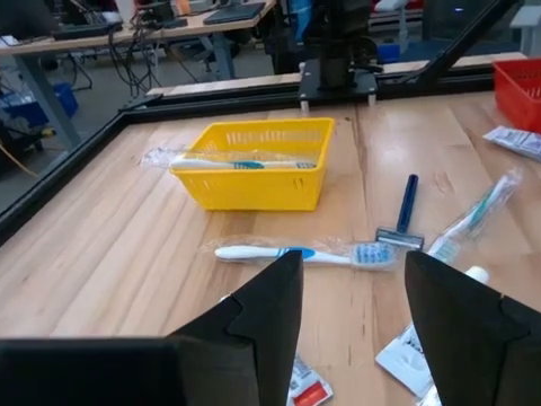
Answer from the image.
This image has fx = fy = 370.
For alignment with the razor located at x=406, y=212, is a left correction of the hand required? Nope
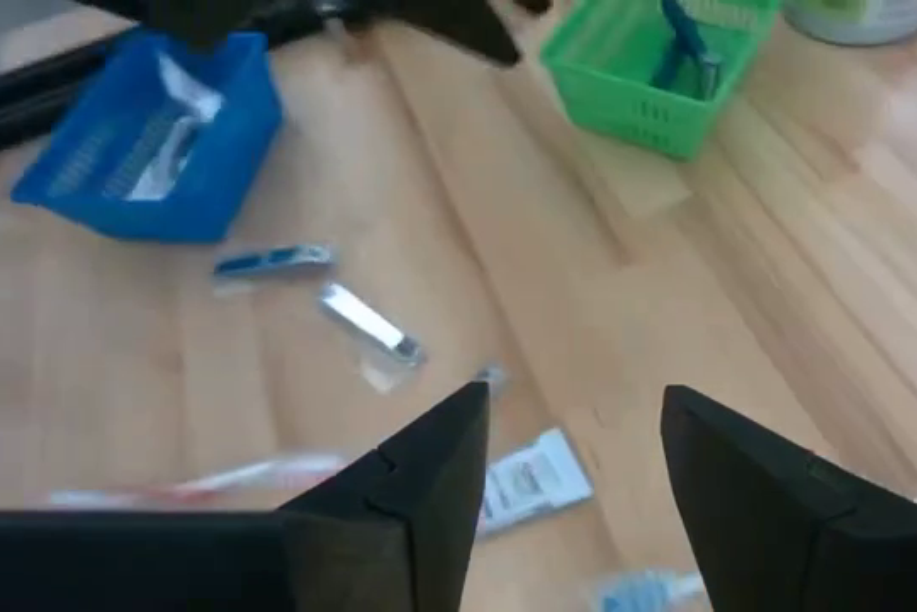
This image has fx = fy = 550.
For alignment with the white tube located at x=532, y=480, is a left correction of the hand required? Yep
